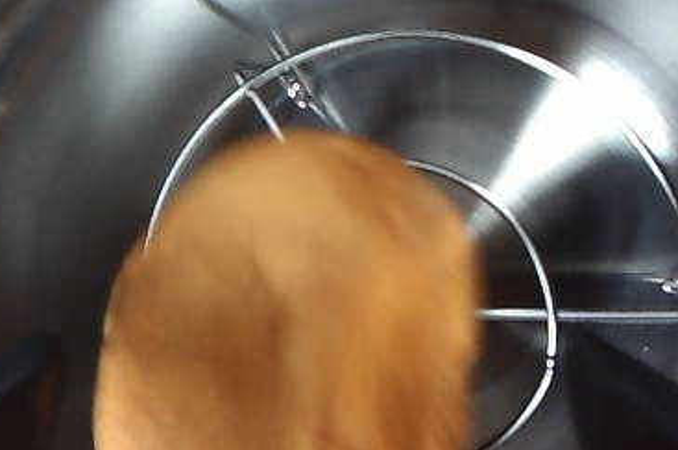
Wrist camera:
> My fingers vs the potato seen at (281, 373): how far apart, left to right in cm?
Left 0.5 centimetres.
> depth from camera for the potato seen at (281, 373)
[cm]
Roughly 11.0 centimetres.
